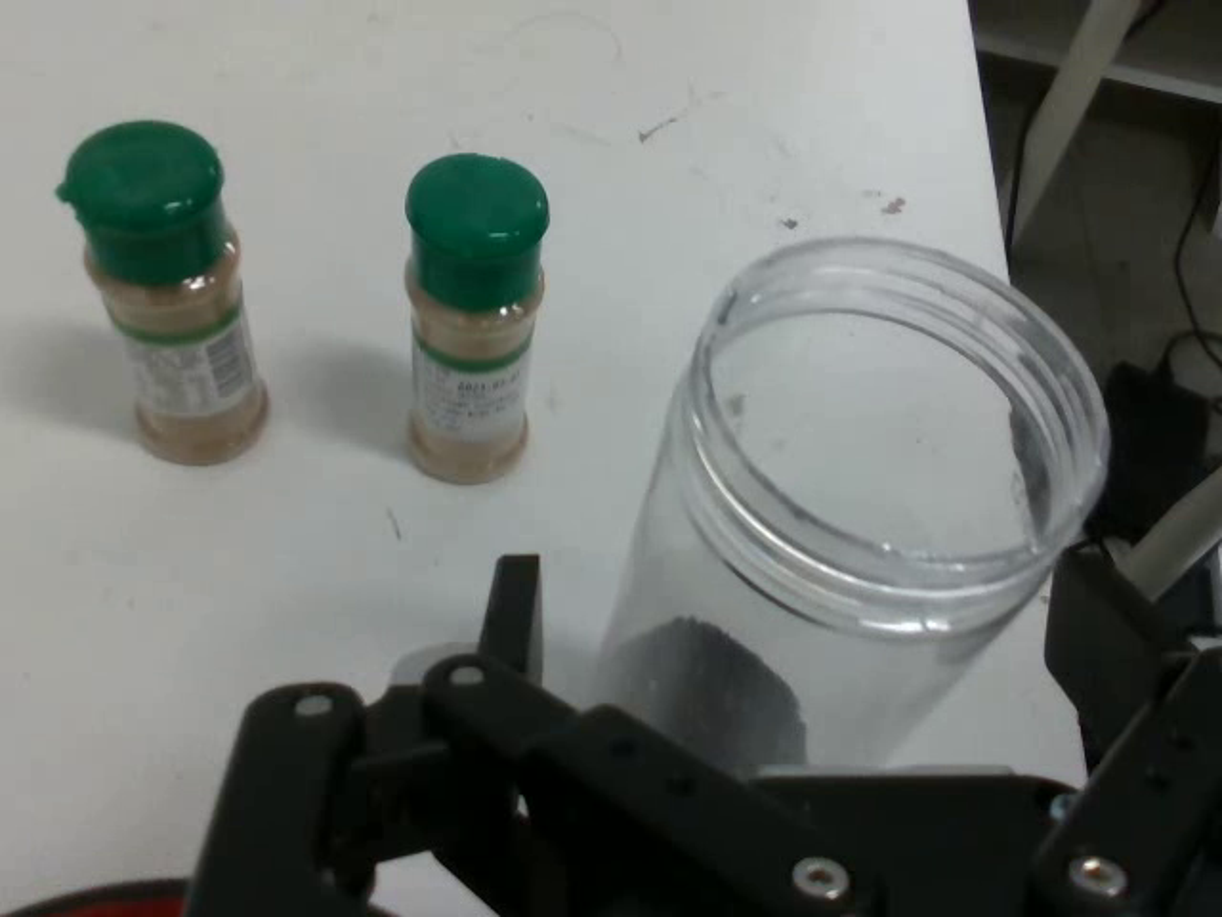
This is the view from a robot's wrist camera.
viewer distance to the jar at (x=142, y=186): 27.5 centimetres
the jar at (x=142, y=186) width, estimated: 3.4 centimetres
